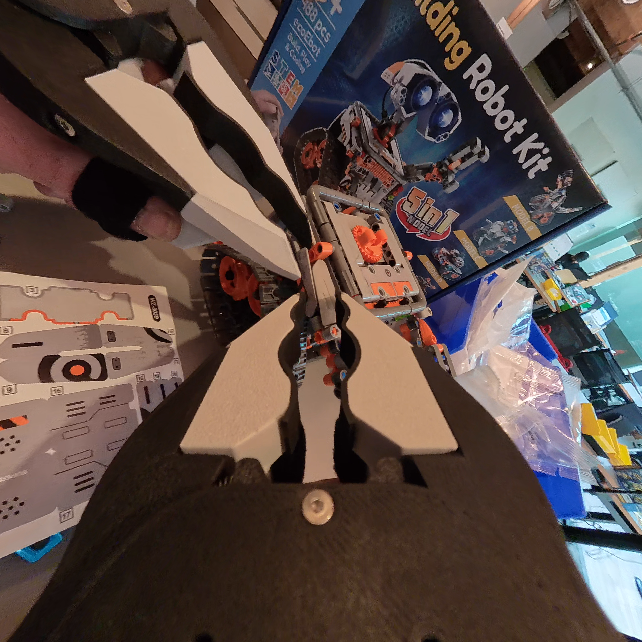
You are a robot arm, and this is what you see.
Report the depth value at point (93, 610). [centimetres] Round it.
Depth: 4 centimetres.
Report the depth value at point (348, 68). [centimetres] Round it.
Depth: 25 centimetres.
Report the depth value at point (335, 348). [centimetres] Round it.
Depth: 16 centimetres.
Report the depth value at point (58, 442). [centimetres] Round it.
Depth: 13 centimetres.
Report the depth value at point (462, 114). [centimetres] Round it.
Depth: 23 centimetres.
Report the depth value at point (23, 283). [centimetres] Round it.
Depth: 15 centimetres.
